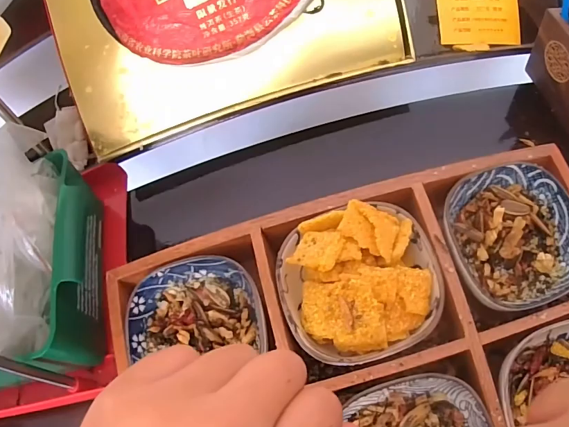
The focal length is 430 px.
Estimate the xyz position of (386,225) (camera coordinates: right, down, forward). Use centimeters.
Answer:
(5.9, 0.7, 24.5)

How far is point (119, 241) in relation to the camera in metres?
0.34

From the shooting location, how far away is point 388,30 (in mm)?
322

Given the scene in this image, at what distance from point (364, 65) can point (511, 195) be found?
16.0 centimetres

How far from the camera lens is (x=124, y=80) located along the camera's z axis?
1.105 ft

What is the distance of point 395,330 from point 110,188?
0.28 m

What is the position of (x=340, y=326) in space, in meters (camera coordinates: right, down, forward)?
(0.029, 0.059, 0.219)

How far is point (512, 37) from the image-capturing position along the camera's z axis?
35.3cm

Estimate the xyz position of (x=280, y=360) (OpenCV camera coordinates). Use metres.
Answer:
(-0.002, 0.044, 0.122)

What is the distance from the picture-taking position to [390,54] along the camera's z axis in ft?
1.09

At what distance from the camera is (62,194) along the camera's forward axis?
0.927 ft

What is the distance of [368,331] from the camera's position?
218 mm

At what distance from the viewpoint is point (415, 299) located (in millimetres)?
229

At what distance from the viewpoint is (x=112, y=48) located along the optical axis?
0.32 m
